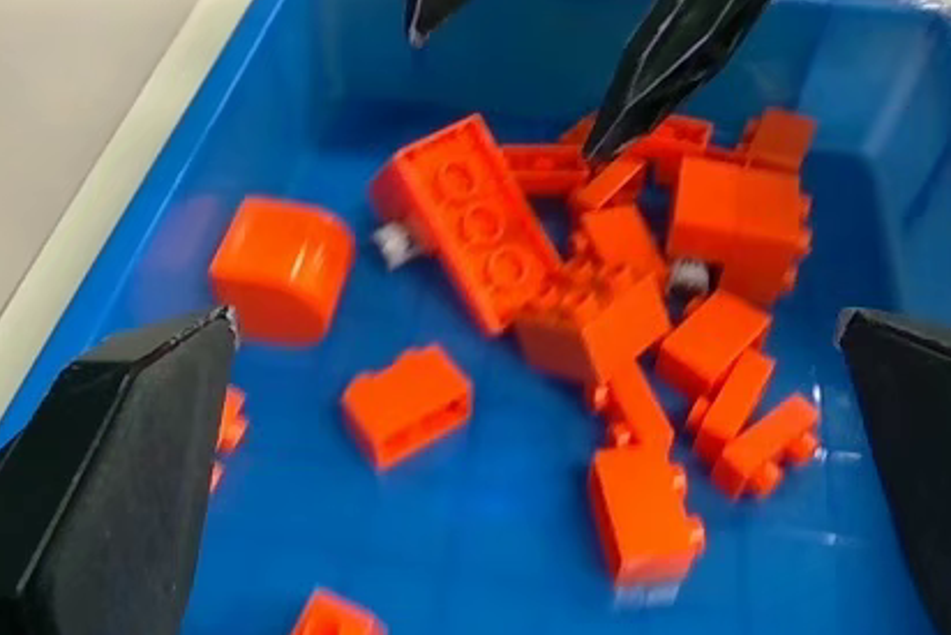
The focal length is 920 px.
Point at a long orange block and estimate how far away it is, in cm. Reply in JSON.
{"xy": [693, 361], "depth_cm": 24.6}
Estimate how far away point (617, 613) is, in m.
0.21
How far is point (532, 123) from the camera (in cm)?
33.2
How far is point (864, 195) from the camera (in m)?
0.31
